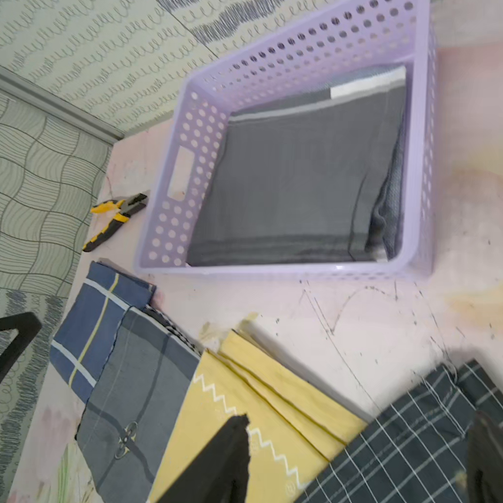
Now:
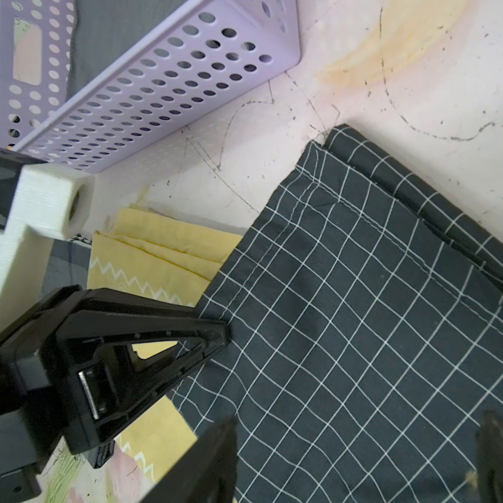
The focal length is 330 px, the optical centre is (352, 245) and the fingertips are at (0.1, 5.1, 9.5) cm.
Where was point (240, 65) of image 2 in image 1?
[383, 277]
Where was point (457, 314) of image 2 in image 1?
out of view
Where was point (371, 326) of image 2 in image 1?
out of view
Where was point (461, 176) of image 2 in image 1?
out of view
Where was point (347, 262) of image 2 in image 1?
[459, 492]
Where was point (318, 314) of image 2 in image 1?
out of view
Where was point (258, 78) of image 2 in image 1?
[388, 278]
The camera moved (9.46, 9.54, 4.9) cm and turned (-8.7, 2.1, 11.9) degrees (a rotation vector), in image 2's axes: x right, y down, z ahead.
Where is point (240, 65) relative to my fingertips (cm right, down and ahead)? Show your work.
Same point in image 1: (383, 277)
Lens distortion: small, but non-square pixels can throw off triangulation
Depth: about 23.0 cm
Right of the camera: about -7.8 cm
Down from the camera: about -11.7 cm
From the fingertips = (right, down, depth) - fingertips = (-7.8, -11.7, 23.0) - (0.1, 5.1, 9.5) = (-7.9, -16.8, 13.5) cm
Between the fingers? no
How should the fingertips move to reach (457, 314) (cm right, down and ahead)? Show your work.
Same point in image 1: out of view, so can't triangulate
Depth: about 16.9 cm
Right of the camera: about 5.4 cm
Down from the camera: about 3.3 cm
From the fingertips = (right, down, depth) - fingertips = (5.4, 3.3, 16.9) - (0.1, 5.1, 9.5) = (5.3, -1.8, 7.4) cm
Between the fingers? no
